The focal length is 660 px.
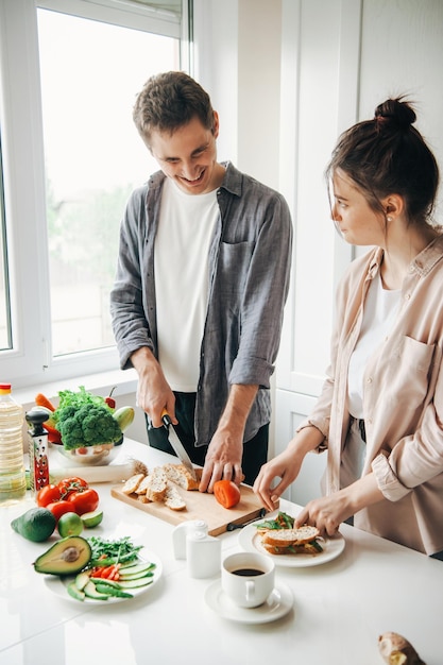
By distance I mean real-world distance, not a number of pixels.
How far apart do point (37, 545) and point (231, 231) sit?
0.99 metres

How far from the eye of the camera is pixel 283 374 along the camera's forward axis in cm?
283

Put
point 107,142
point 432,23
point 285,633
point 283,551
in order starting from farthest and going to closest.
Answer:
point 107,142 > point 432,23 > point 283,551 > point 285,633

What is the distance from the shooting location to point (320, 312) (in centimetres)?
266

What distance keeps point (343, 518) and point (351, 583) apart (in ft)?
0.56

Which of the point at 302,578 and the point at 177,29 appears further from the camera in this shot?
the point at 177,29

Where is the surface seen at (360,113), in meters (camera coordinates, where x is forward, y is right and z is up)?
(2.41, 0.51, 0.81)

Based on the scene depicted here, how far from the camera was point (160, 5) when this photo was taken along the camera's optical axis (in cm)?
278

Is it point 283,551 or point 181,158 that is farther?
point 181,158

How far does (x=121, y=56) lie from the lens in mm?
2719

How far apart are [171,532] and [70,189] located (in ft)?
5.30

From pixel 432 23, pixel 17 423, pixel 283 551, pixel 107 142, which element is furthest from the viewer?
pixel 107 142

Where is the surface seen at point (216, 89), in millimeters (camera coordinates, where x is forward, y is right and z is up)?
(2908, -24, 1076)

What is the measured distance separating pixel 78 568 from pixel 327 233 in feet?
5.66

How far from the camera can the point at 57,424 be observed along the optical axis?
1798mm

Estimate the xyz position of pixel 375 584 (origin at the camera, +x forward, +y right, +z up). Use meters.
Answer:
(1.21, 0.29, -0.47)

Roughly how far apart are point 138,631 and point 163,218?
1.24 m

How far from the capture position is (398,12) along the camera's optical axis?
7.39 ft

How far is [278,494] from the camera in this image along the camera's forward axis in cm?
150

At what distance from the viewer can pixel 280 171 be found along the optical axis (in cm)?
272

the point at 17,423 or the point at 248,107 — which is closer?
the point at 17,423

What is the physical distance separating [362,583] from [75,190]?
195 cm

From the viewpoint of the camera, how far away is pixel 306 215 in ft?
8.73
